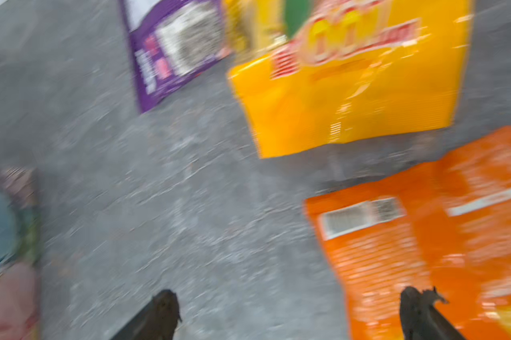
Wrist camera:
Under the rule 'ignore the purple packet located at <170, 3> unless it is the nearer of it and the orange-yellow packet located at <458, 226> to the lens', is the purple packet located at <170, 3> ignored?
yes
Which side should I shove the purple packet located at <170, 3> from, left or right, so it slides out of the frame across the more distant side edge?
left
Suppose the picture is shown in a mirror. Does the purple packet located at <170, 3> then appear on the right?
yes
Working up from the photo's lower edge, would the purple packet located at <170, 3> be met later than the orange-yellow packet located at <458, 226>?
yes
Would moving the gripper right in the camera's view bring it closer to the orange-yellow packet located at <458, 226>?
yes
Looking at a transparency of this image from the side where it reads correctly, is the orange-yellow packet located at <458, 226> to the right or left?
right
